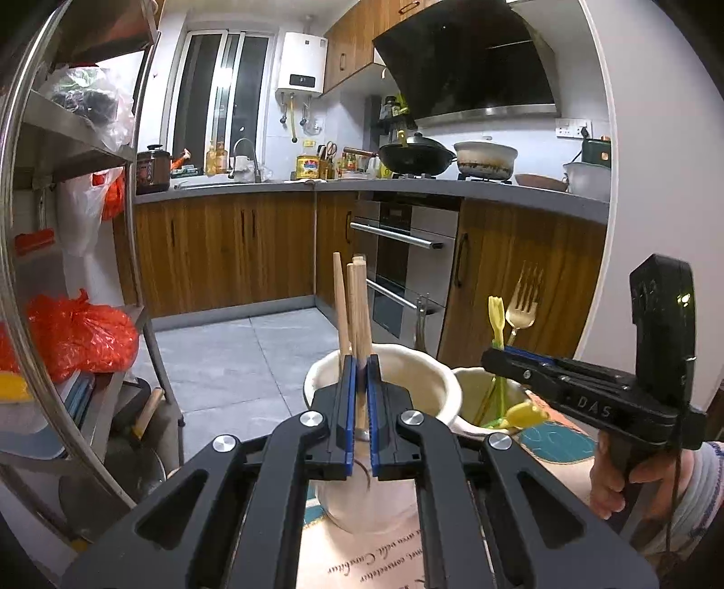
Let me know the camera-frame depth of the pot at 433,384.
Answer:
15.4 cm
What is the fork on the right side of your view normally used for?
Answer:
Eating food
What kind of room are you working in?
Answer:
A kitchen
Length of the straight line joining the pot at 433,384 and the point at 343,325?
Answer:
6.5 cm
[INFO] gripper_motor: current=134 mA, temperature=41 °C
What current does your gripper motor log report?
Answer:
The log reports a gripper motor current of 134 mA.
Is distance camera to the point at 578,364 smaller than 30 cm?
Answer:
Yes
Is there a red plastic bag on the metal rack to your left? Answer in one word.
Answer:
Yes
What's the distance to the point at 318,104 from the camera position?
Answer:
176.7 cm
